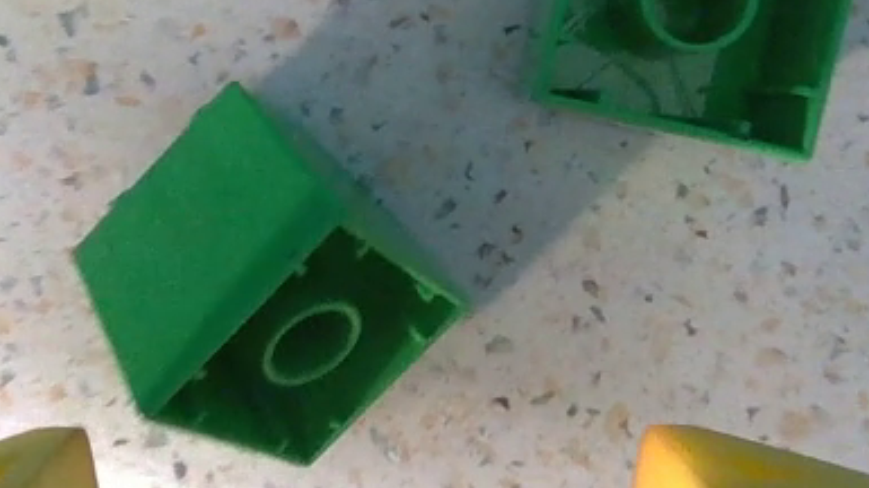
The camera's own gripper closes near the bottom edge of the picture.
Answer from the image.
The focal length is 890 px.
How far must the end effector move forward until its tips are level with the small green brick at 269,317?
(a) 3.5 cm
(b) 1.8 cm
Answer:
b
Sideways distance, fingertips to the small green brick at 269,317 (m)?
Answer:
0.011 m to the left
